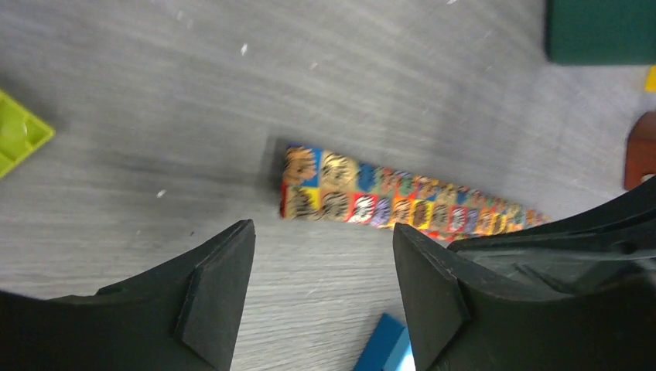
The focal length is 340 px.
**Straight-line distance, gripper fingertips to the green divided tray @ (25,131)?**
10.9 cm.

